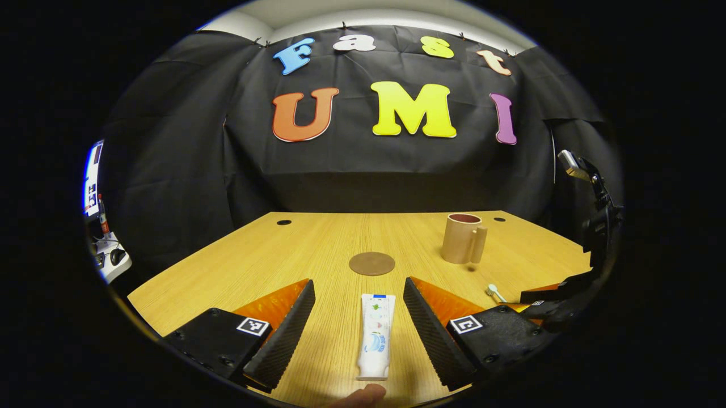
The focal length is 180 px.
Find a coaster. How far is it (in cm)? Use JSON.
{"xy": [372, 263], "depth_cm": 32.6}
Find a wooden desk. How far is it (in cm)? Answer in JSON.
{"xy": [271, 254], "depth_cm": 34.7}
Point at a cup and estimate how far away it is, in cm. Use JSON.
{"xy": [463, 245], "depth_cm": 29.4}
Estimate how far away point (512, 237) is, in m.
0.38
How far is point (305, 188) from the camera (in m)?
0.66
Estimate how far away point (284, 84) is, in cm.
56.6
